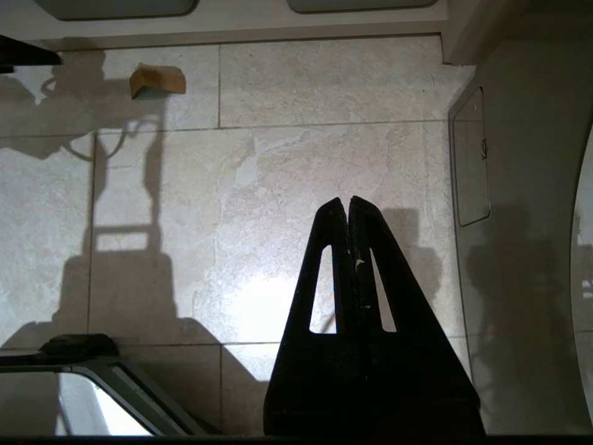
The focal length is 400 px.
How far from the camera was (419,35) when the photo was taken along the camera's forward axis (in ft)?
2.077

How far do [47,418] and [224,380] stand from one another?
0.880 ft

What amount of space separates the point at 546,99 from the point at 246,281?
1.455ft

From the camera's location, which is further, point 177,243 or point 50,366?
point 177,243

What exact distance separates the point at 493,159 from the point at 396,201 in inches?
7.22

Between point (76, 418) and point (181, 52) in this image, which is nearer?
point (76, 418)

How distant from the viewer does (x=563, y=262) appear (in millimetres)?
311

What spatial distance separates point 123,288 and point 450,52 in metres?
0.612

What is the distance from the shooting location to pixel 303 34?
2.061 ft

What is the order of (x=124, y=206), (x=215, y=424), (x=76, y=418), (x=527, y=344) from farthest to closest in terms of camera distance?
1. (x=124, y=206)
2. (x=215, y=424)
3. (x=527, y=344)
4. (x=76, y=418)

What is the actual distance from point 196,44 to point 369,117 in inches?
11.99

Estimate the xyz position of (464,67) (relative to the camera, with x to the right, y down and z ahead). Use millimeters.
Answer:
(267, -246, 621)

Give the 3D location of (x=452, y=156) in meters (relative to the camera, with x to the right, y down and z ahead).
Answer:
(0.235, -0.099, 0.591)

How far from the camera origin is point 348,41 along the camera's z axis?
641mm

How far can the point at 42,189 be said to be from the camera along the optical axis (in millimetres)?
645

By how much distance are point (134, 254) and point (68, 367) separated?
0.922 feet

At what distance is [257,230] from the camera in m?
0.615

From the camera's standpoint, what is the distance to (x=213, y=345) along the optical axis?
1.961 ft

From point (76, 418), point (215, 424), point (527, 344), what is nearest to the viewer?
point (76, 418)

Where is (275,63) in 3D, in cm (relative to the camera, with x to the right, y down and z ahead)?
(-3.3, -25.5, 64.5)

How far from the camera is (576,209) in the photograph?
0.931ft

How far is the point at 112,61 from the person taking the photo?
66.4cm

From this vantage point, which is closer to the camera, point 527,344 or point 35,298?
point 527,344
